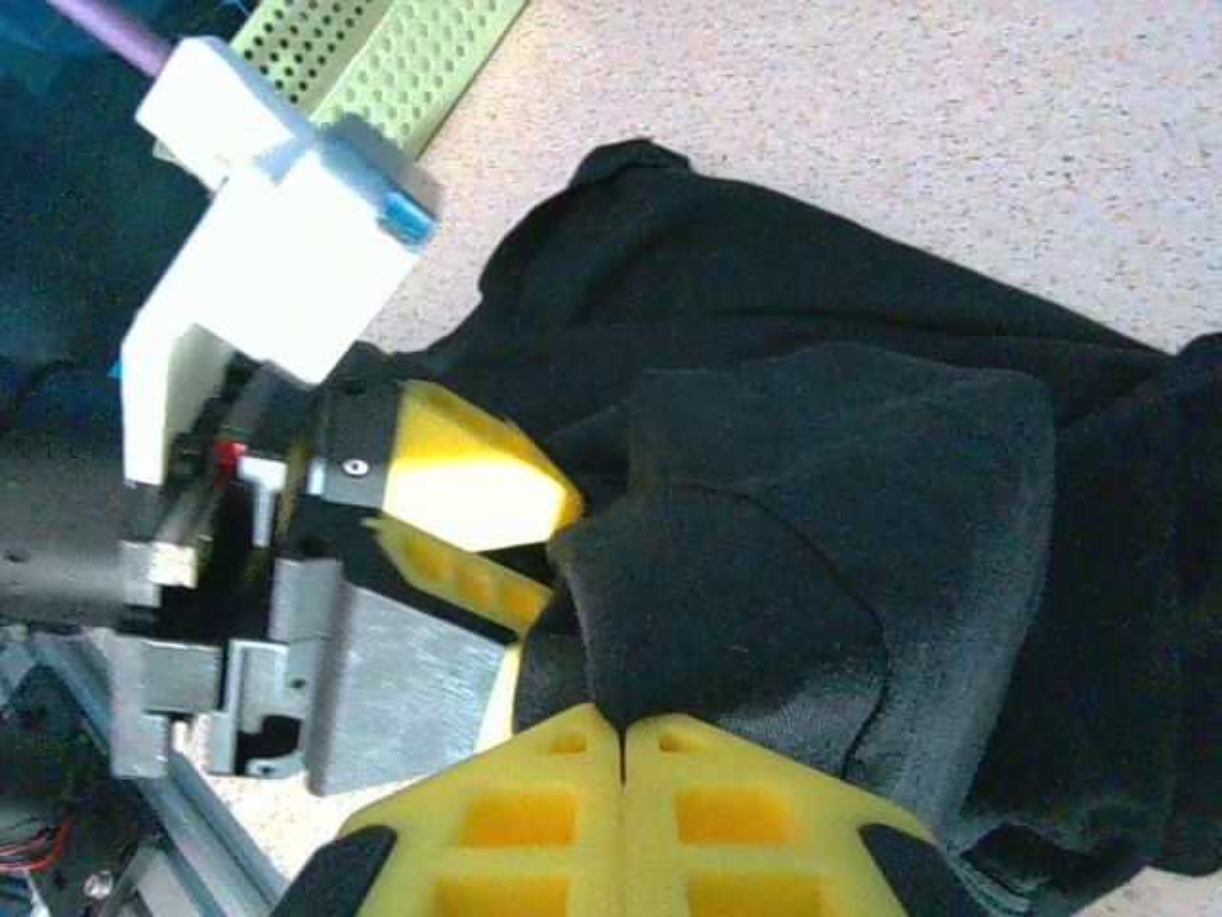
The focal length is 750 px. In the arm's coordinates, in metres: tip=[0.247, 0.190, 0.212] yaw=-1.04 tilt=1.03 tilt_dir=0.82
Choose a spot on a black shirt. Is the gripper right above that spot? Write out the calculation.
Black shirt: at (841, 497)
Going straight down, the gripper lands at: (881, 826)
Gap right in the picture ≈ 0.025 m (as if seen from straight overhead; perspective puts the point's pixel left of the landing spot)
Gap up in the picture ≈ 0.043 m
Picture right, in the arm's axes = (cos(yaw), sin(yaw)) = (cos(-1.04), sin(-1.04)) = (0.506, -0.862)
Picture up, in the arm's axes = (-sin(yaw), cos(yaw)) = (0.862, 0.506)
Move = gap right × picture right + gap up × picture up = 0.025 × (0.506, -0.862) + 0.043 × (0.862, 0.506) = (0.050, 0.000) m
Target = tip + move = (0.247, 0.190) + (0.050, 0.000) = (0.297, 0.190) m
Distance to move = √(0.050² + 0.000²) = 0.050 m
Lined up (within 0.02 m)? 0.050 ≥ 0.02, so no
